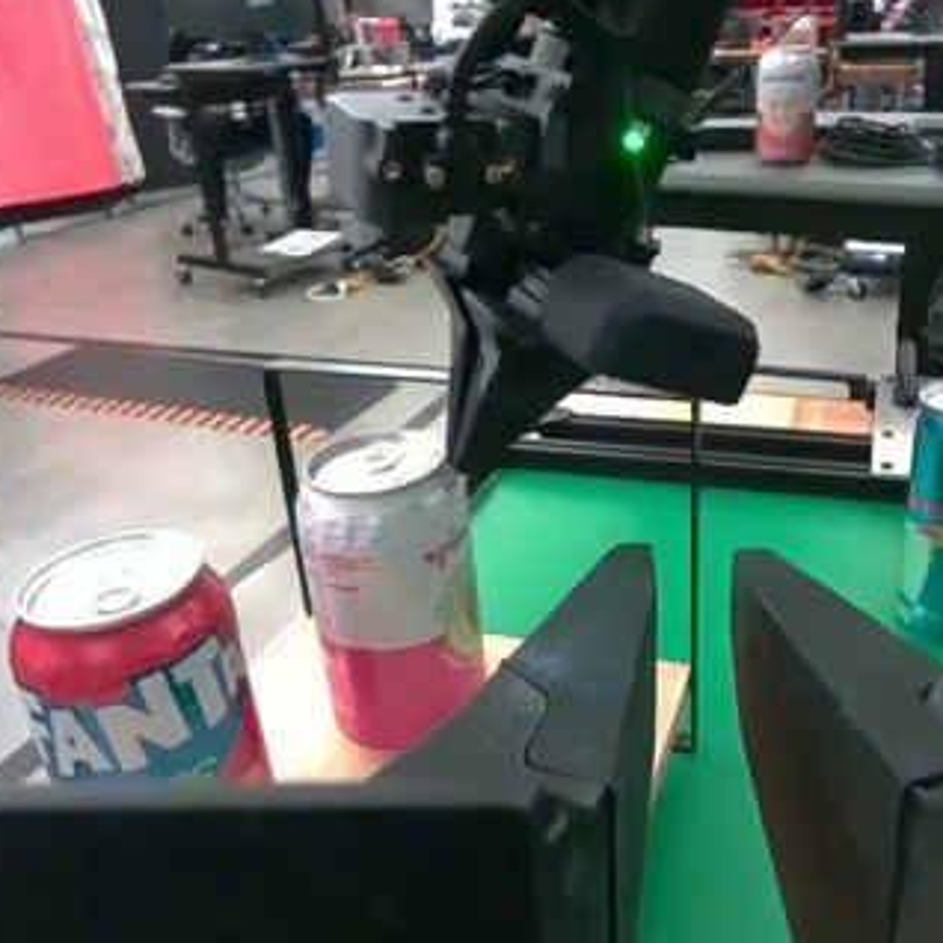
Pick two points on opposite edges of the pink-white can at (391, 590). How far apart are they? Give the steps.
True size ≈ 6.5 cm
Edge pixels: (311, 599), (473, 581)
Size in pixels = sqrt((473 - 311)^2 + (599 - 581)^2) = 163 px
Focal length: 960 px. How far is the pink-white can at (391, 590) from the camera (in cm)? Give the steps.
Depth = focal length * true size / size in pixels = 960 * 6.5 / 163 = 38.3 cm
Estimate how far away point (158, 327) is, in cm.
373.3
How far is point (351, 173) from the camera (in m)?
0.292
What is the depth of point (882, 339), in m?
3.184
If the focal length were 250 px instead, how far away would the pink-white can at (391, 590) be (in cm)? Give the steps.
Depth = focal length * true size / size in pixels = 250 * 6.5 / 163 = 10.0 cm
